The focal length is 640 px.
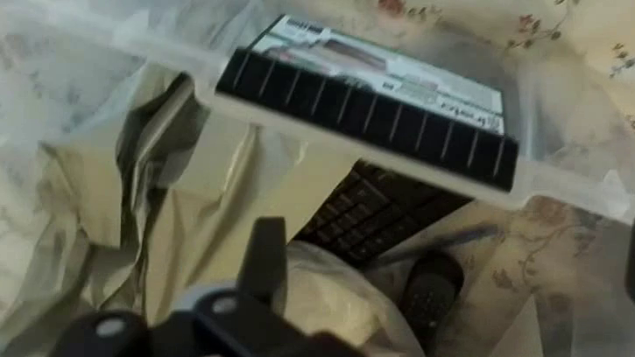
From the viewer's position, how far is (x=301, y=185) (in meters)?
0.43

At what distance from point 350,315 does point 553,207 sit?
0.21 meters

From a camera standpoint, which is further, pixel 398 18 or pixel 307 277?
pixel 307 277

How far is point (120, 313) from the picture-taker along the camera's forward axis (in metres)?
0.11

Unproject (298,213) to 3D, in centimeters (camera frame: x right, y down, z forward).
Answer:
(-1.3, 2.5, 45.2)

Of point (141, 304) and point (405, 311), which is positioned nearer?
point (141, 304)

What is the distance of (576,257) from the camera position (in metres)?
0.60

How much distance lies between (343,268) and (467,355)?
0.595 ft

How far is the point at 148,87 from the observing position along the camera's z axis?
0.45 meters

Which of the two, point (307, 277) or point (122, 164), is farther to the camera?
point (307, 277)

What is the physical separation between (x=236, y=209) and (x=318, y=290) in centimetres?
18.0

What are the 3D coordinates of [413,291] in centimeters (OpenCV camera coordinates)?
(9.6, 11.3, 63.9)

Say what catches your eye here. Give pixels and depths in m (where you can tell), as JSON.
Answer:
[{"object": "keyboard", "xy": [380, 206], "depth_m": 0.607}, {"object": "printed label", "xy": [380, 73]}, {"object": "bag-filled tote", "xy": [157, 49]}]

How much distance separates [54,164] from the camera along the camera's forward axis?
41.5cm

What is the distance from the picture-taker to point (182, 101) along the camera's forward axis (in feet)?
1.50

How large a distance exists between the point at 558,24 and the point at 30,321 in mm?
436

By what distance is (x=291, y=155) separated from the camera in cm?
42.1

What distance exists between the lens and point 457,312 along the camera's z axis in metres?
0.67
